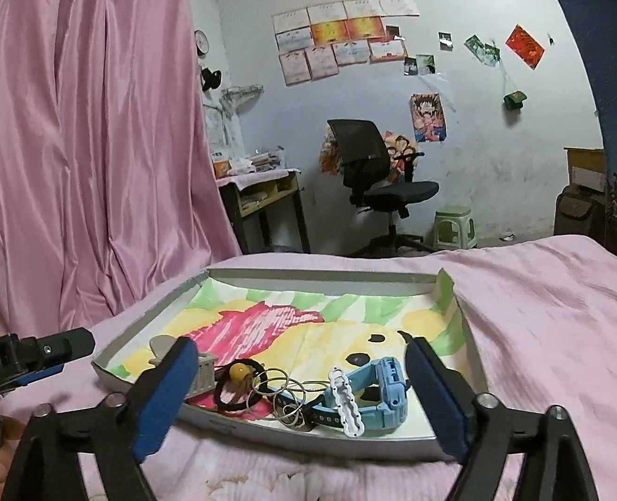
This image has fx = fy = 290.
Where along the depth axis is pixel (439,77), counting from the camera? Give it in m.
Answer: 1.685
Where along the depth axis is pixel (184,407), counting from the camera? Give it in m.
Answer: 0.172
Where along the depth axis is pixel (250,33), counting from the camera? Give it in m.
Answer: 1.814
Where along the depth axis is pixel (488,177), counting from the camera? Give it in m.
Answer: 1.834
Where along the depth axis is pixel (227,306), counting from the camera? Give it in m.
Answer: 0.376
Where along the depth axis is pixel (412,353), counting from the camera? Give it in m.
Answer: 0.100
